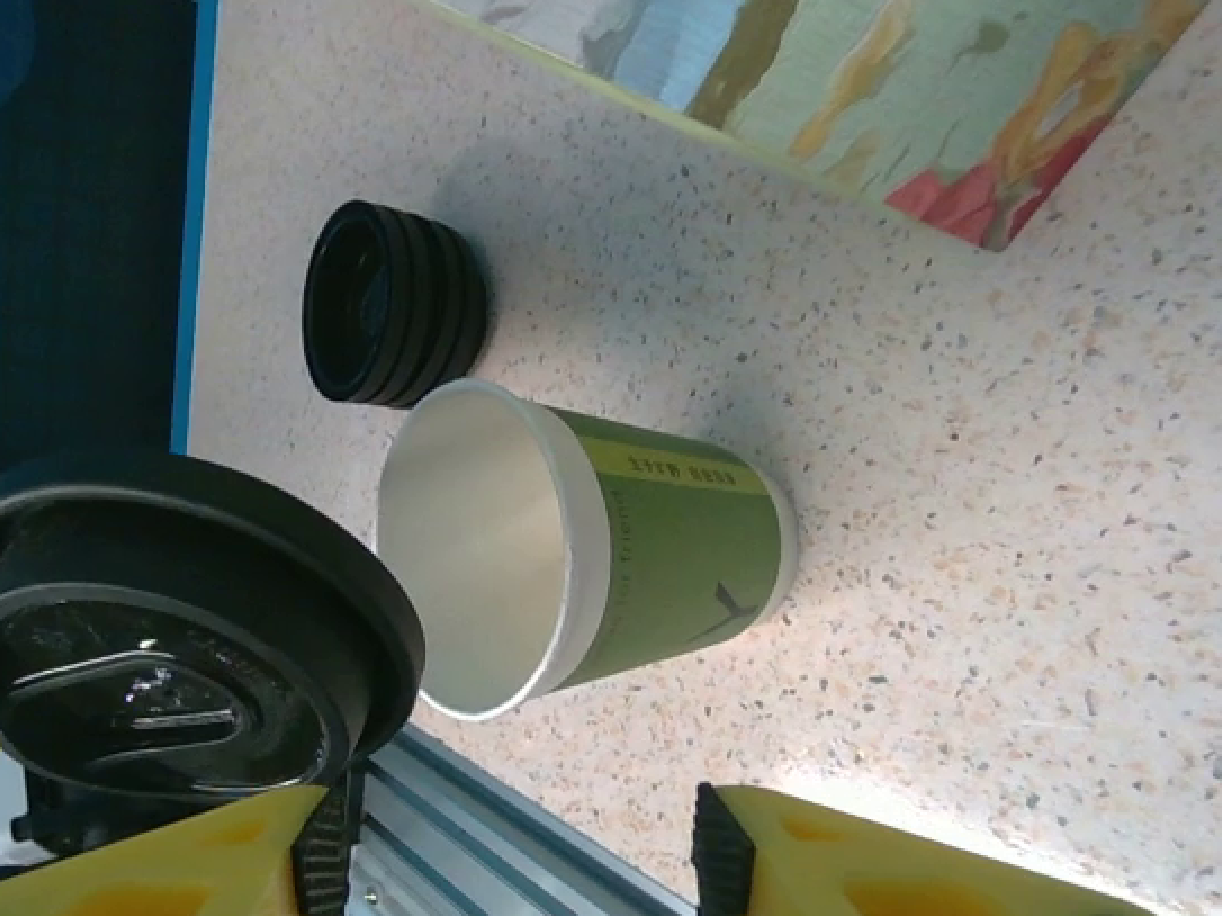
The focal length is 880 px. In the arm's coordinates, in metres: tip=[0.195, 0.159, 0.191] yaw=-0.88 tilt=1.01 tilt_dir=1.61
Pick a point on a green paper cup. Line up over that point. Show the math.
Green paper cup: pixel (570, 548)
Where the gripper would land: (1127, 681)
Offset right in the picture ≈ -0.072 m
Offset up in the picture ≈ 0.032 m
Picture right, in the arm's axes = (cos(yaw), sin(yaw)) = (cos(-0.88), sin(-0.88)) = (0.637, -0.771)
Picture up, in the arm's axes = (-sin(yaw), cos(yaw)) = (0.771, 0.637)
Move = offset right * picture right + offset up * picture up = -0.072 * (0.637, -0.771) + 0.032 * (0.771, 0.637) = (-0.021, 0.076) m
New position = tip + move = (0.195, 0.159) + (-0.021, 0.076) = (0.174, 0.235) m
Distance to move = sqrt((-0.021)^2 + 0.076^2) = 0.079 m
Lined up to begin with (within 0.02 m)? 0.079 >= 0.02, so no
